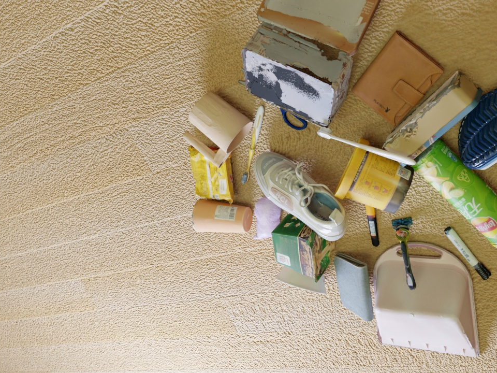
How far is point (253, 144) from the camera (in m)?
0.99
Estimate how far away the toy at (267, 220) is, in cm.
106.0
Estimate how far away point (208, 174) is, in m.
1.04
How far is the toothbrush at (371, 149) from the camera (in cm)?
81.9
